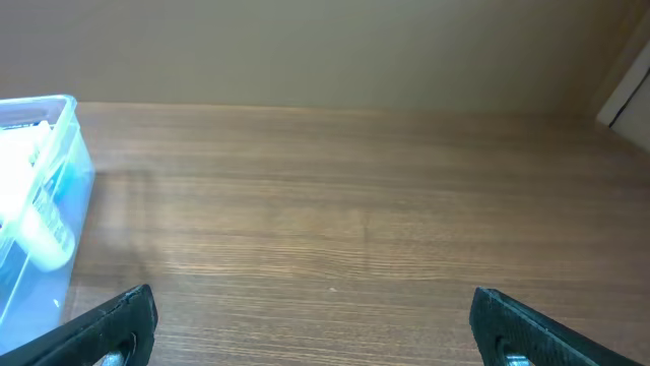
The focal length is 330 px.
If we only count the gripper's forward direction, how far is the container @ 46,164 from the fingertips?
17.5 cm from the fingertips.
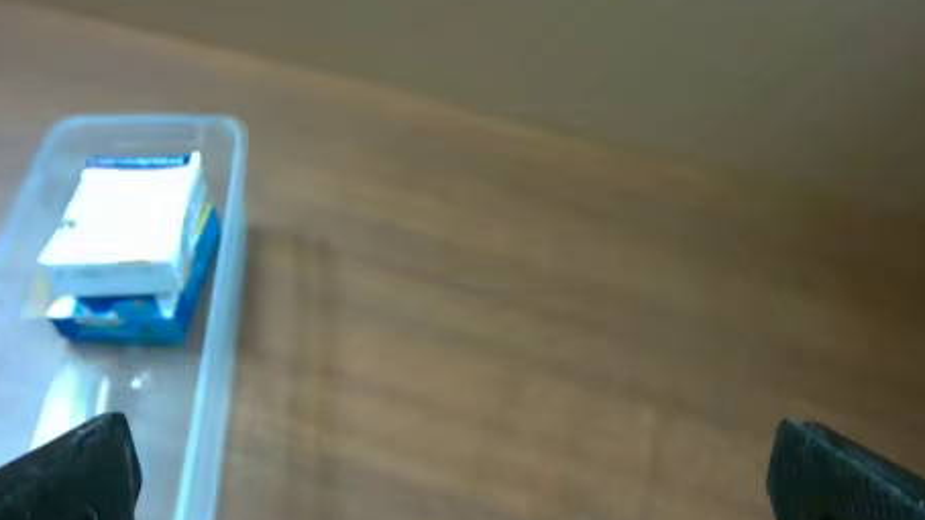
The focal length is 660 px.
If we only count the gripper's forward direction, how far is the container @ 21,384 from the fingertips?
26.5 cm from the fingertips.
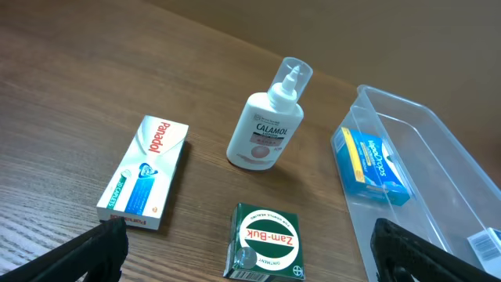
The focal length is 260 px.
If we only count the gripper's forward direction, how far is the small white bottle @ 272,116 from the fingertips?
16.6 cm from the fingertips.
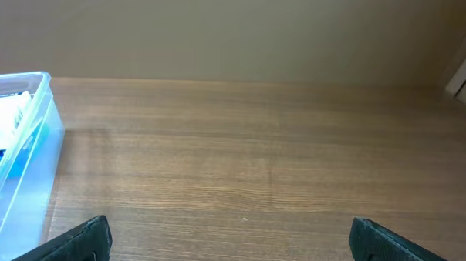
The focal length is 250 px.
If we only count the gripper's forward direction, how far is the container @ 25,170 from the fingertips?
14.4 cm from the fingertips.
